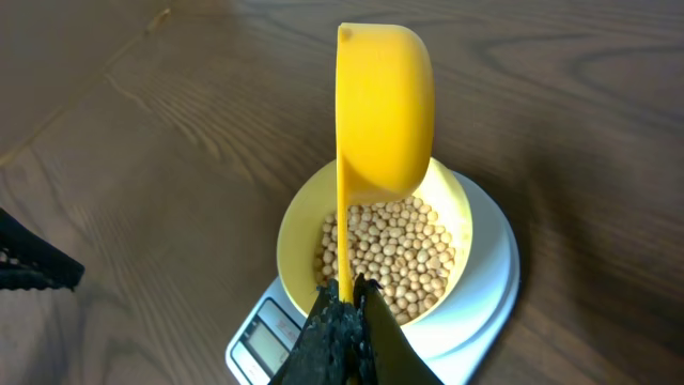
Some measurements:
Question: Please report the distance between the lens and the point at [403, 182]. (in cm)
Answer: 11 centimetres

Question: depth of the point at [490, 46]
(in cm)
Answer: 35 centimetres

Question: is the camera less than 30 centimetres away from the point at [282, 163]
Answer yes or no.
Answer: no

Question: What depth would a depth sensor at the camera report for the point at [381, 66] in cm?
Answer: 10 centimetres

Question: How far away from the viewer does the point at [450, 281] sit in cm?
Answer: 20 centimetres

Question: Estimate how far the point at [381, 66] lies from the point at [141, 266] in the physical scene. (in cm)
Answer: 38 centimetres

